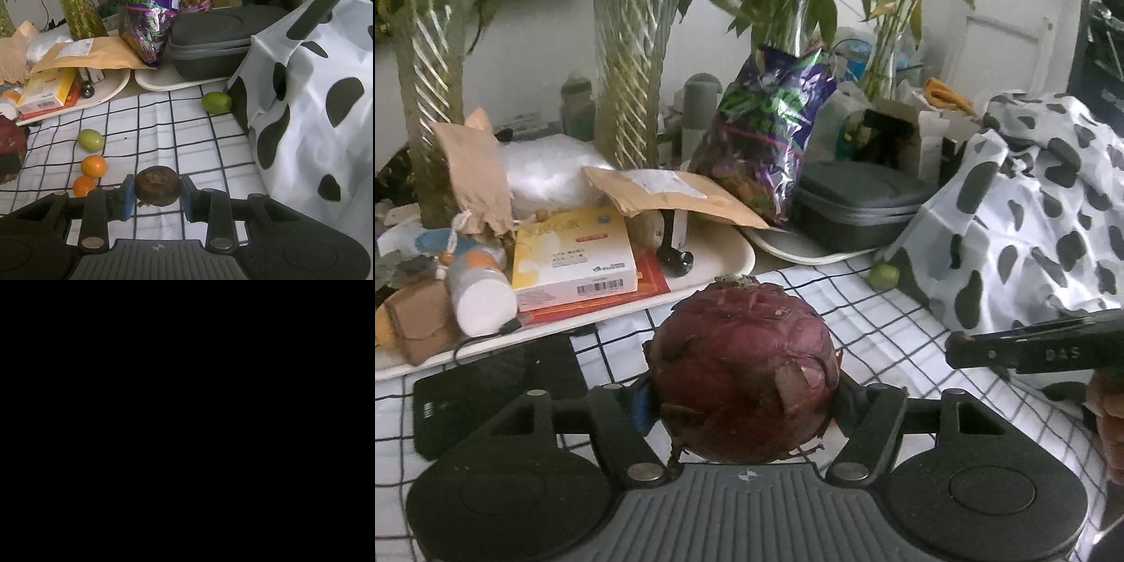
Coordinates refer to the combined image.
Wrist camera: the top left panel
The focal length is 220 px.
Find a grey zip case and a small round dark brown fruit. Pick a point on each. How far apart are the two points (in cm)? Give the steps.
Grey zip case: pixel (213, 47), depth ≈ 25.5 cm
Small round dark brown fruit: pixel (158, 184), depth ≈ 13.4 cm
Gap across the image ≈ 15.3 cm
Depth gap = 25.5 − 13.4 = 12.1 cm
Total distance = √(gap across the image² + depth gap²) = √(15.3² + 12.1²) = 19.5 cm
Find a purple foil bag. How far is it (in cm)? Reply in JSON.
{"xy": [155, 0], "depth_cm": 30.0}
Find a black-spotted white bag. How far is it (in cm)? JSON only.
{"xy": [321, 100], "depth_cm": 15.7}
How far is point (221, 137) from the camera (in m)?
0.246
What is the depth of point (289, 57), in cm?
18.0
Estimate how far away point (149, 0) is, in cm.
29.8
